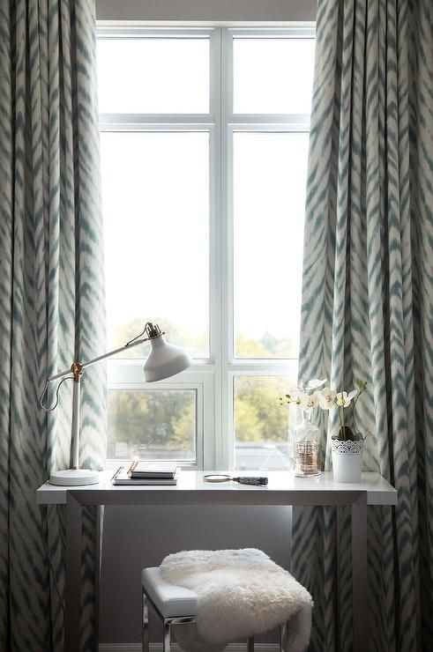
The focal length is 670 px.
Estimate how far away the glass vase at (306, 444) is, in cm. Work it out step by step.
Edge pixels: (306, 413), (306, 477)
Real size: about 24.0 cm
Size in pixels = 477 - 413 = 64 px
Depth = focal length * real size / size in pixels = 670 * 24.0 / 64 = 251.2 cm
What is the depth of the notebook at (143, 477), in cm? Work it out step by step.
Edge pixels: (112, 478), (177, 478)
Real size: about 22.7 cm
Size in pixels = 177 - 112 = 65 px
Depth = focal length * real size / size in pixels = 670 * 22.7 / 65 = 234.0 cm
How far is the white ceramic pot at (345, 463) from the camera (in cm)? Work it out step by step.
Edge pixels: (347, 440), (347, 483)
Real size: about 15.2 cm
Size in pixels = 483 - 440 = 43 px
Depth = focal length * real size / size in pixels = 670 * 15.2 / 43 = 236.8 cm
